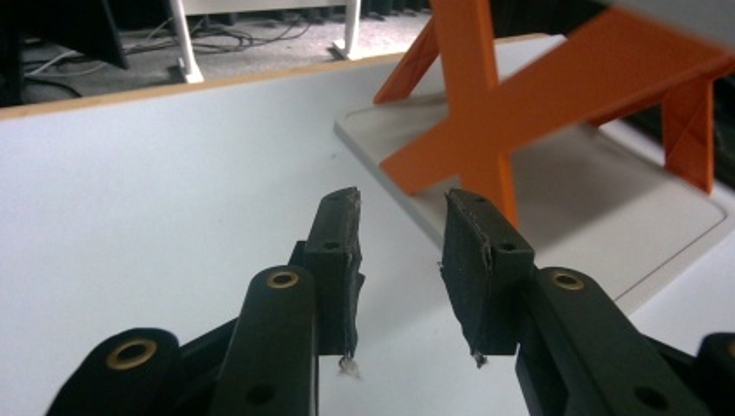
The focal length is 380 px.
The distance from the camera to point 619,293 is 23.3 cm.
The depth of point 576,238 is 26.1 cm.
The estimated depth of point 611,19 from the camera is 12.8 cm.
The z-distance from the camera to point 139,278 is 21.2 cm.
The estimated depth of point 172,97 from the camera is 34.4 cm.
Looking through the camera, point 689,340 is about 22.1 cm away.
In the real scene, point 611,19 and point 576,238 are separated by 17.1 cm, point to point.
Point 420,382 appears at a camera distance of 18.8 cm.
